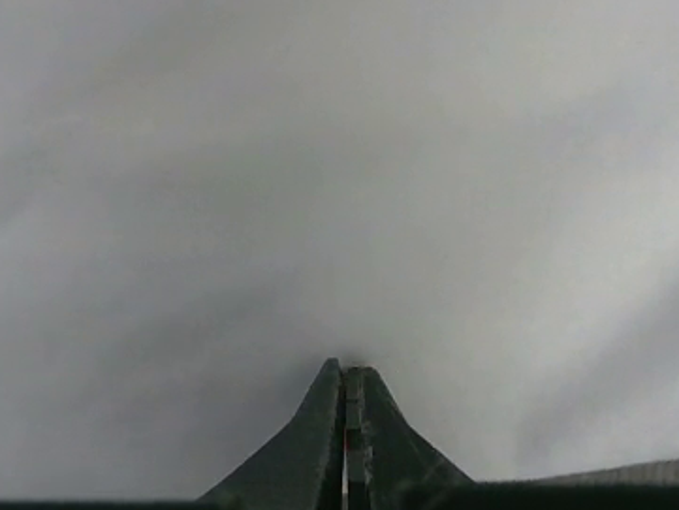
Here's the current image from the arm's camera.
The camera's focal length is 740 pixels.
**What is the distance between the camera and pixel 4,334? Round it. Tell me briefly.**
Roughly 15 centimetres.

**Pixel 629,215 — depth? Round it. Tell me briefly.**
Roughly 13 centimetres.

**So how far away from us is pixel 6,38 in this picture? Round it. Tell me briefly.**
It's roughly 14 centimetres from the lens.

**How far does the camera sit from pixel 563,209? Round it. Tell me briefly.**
13 centimetres.

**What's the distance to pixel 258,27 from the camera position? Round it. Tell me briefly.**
Estimated at 14 centimetres.

